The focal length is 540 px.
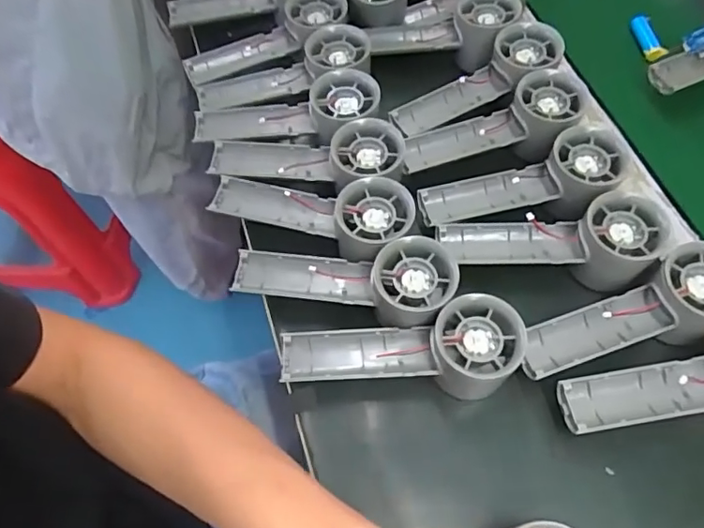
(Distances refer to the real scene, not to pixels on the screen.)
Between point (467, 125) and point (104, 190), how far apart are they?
0.482m

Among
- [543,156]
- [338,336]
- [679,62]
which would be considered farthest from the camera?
[679,62]

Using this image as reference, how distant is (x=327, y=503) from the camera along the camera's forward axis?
0.267 m

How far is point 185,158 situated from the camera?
776 mm

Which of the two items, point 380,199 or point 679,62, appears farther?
point 679,62

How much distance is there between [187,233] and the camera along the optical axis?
0.913 m

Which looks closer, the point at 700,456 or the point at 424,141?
the point at 700,456

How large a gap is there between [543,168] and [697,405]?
197 mm

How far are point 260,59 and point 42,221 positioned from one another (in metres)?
0.631

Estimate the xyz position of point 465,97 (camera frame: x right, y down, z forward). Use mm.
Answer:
(99, -146, 477)

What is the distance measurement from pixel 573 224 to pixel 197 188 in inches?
24.30

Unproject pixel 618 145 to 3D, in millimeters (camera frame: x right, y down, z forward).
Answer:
(202, -90, 415)

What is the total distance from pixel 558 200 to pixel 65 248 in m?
0.903

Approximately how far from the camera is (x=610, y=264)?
390 mm

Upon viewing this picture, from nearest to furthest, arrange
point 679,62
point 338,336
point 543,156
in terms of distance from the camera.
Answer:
point 338,336 → point 543,156 → point 679,62

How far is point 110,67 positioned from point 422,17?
13.51 inches

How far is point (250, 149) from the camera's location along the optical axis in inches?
17.88

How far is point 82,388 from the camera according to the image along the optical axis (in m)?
0.320

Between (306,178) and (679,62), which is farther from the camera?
(679,62)

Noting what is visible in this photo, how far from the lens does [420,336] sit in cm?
37.3

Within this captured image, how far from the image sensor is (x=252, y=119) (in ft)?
1.533

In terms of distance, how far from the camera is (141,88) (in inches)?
25.02

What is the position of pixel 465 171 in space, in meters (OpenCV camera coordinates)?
(0.091, -0.074, 0.435)
